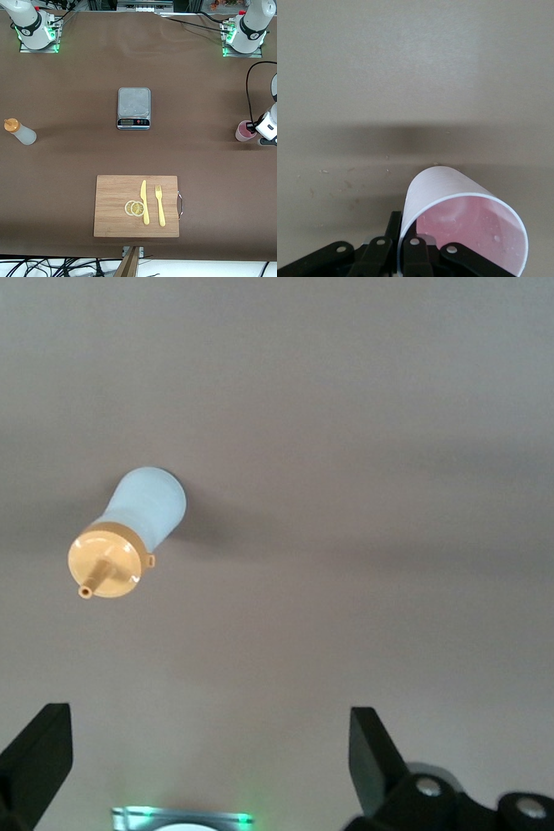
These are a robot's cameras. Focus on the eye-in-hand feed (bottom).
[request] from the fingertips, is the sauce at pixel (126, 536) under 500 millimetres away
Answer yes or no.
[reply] yes
